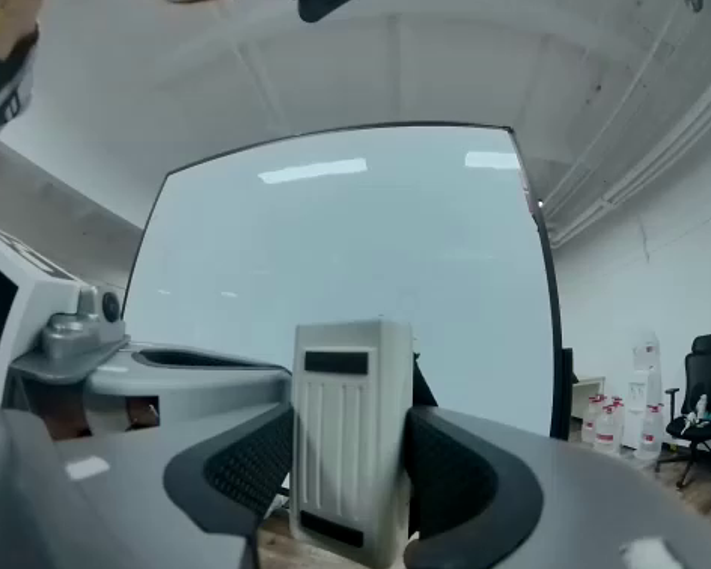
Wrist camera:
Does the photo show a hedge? no
Give the pixel coordinates of a white eraser. (351, 432)
